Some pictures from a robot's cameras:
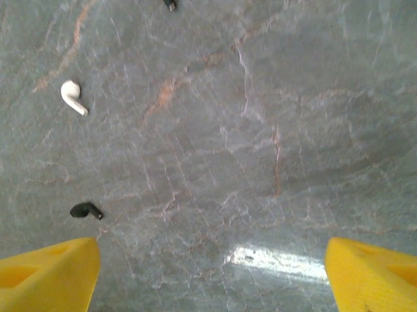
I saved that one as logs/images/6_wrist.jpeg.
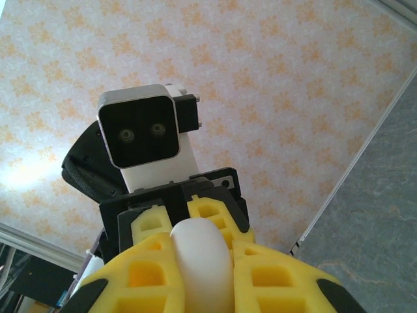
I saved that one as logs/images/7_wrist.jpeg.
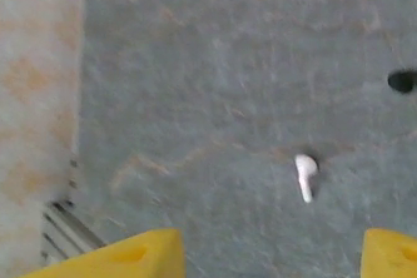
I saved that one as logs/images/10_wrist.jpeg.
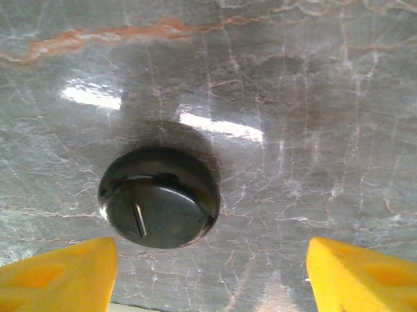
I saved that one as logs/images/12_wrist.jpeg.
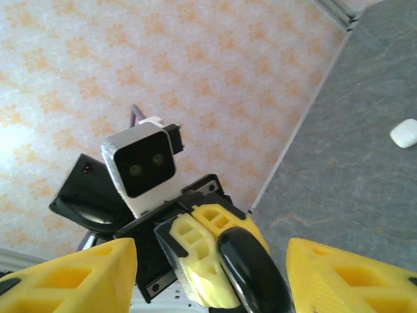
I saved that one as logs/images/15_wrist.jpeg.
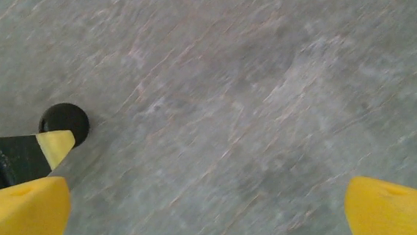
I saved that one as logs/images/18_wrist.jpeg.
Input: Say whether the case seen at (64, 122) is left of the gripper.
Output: yes
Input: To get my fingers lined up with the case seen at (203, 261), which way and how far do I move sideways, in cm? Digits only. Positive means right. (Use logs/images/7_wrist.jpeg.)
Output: -0.3
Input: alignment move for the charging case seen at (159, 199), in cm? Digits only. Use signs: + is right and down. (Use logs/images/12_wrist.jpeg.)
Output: (-1.9, -1.7)
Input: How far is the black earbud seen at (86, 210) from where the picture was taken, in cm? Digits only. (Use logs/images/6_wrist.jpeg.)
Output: 24.5
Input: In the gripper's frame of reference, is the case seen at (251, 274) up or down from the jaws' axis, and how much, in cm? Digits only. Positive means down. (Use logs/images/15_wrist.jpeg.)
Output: +2.8
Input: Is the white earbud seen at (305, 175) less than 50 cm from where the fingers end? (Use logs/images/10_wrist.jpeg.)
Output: yes
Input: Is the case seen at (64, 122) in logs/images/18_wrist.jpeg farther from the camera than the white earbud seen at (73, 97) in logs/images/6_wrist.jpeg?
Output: yes
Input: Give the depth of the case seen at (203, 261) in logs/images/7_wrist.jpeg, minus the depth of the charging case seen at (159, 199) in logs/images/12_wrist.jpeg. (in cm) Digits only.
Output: -2.1
